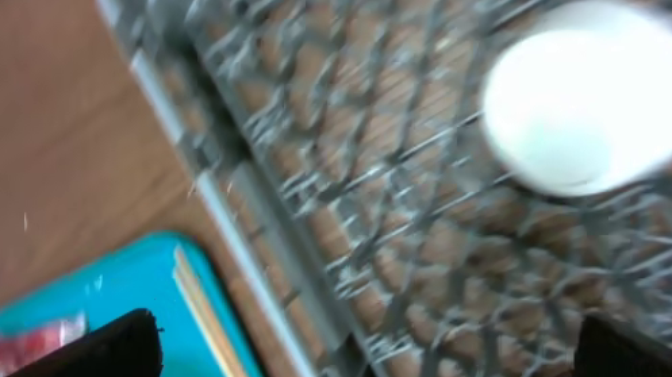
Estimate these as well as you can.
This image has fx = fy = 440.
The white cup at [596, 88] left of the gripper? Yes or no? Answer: No
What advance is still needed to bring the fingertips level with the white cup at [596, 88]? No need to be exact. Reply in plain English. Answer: Around 0.16 m forward.
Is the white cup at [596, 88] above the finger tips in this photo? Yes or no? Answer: Yes.
